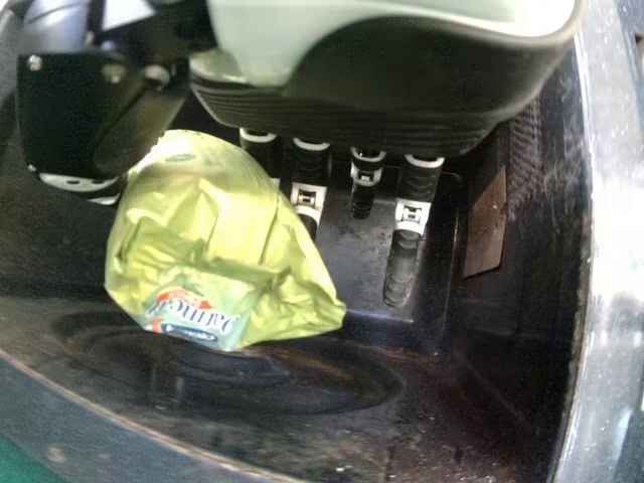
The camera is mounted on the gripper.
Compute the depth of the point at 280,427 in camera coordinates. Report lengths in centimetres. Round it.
Roughly 12 cm from the viewpoint.
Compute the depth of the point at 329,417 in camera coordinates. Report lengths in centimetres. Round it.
Roughly 14 cm from the viewpoint.
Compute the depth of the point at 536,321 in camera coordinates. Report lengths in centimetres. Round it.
Roughly 11 cm from the viewpoint.
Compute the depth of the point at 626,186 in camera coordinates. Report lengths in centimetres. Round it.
Roughly 8 cm from the viewpoint.
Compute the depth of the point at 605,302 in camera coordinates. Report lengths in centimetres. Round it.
Roughly 8 cm from the viewpoint.
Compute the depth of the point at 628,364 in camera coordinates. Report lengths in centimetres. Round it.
Roughly 7 cm from the viewpoint.
